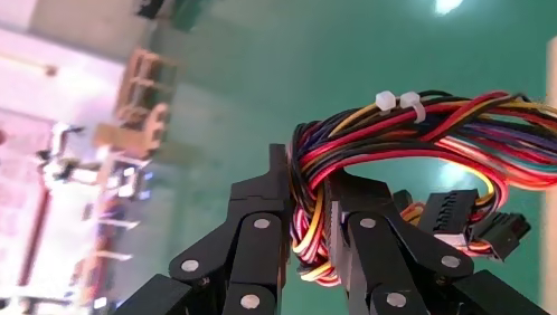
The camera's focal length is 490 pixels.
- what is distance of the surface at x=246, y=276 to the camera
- 104 mm
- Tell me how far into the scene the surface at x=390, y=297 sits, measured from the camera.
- 99 mm
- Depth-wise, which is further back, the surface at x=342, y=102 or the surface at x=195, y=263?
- the surface at x=342, y=102
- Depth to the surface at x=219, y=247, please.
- 116 mm
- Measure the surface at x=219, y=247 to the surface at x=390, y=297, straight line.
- 41 mm
